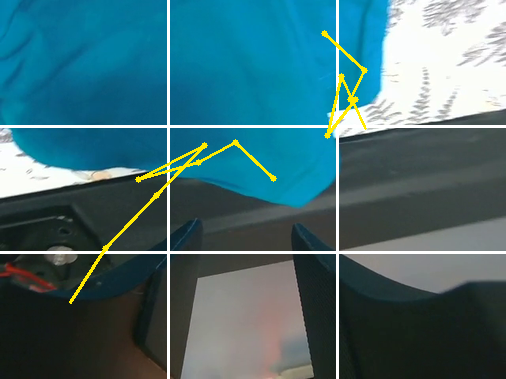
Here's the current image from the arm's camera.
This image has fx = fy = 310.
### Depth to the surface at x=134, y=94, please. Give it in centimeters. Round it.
15

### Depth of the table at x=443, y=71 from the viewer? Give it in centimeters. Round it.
17

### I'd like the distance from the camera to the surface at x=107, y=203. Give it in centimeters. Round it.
20

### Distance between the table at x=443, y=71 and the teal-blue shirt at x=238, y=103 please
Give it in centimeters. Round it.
11

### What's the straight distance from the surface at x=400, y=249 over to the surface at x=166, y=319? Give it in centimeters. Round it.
26

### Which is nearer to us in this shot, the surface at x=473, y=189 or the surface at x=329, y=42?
surface at x=329, y=42

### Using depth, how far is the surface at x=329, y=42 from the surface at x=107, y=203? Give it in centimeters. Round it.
16

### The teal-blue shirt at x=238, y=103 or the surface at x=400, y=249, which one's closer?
teal-blue shirt at x=238, y=103

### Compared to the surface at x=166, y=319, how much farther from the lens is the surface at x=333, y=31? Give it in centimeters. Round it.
5

